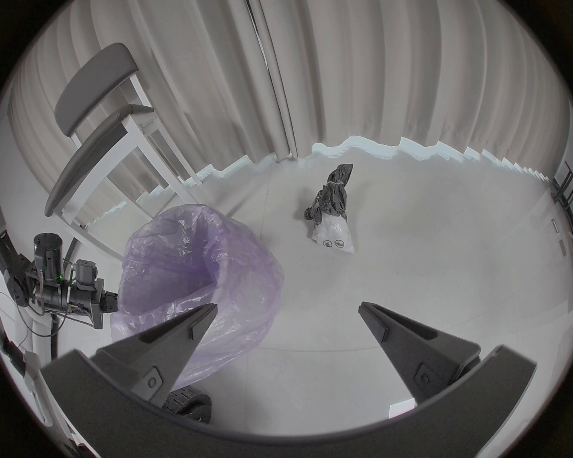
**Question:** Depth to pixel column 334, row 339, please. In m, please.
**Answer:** It's roughly 0.27 meters from the lens.

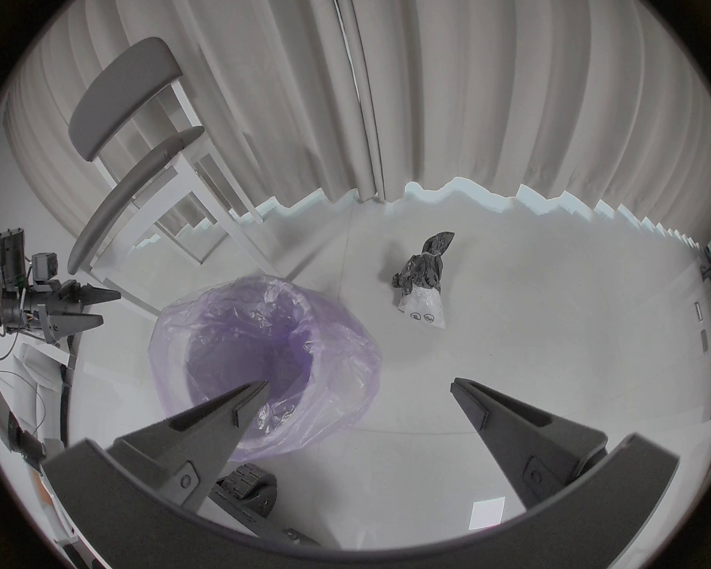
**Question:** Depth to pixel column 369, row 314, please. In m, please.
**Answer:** It's roughly 0.47 meters from the lens.

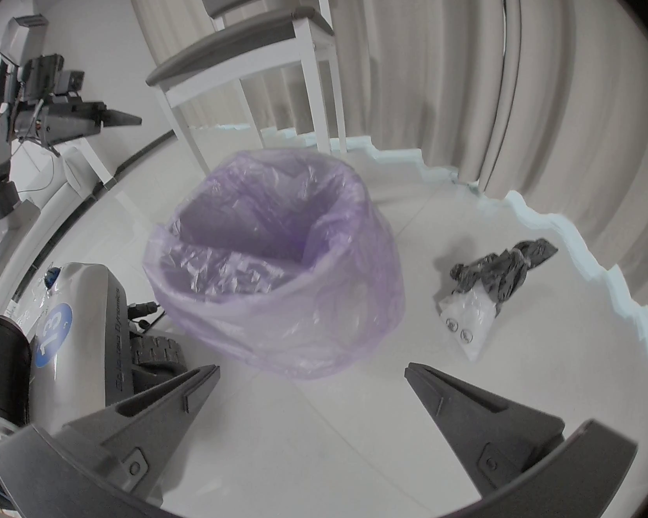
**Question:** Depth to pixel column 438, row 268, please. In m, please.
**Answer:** It's roughly 0.39 meters from the lens.

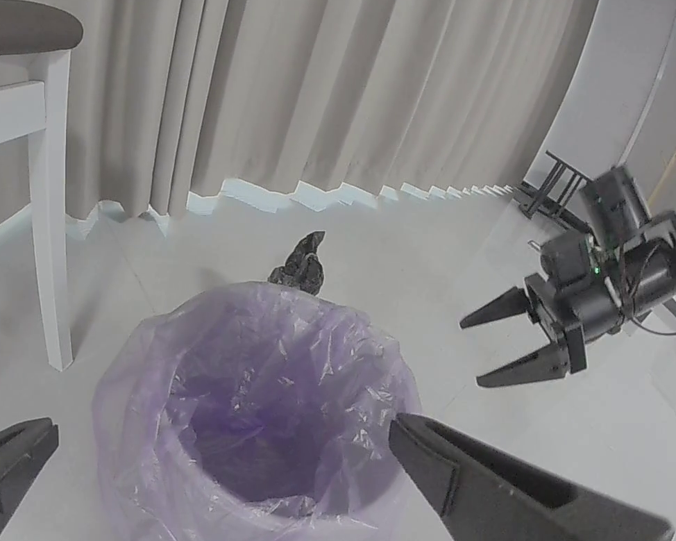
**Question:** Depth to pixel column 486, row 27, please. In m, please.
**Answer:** It's roughly 1.29 meters from the lens.

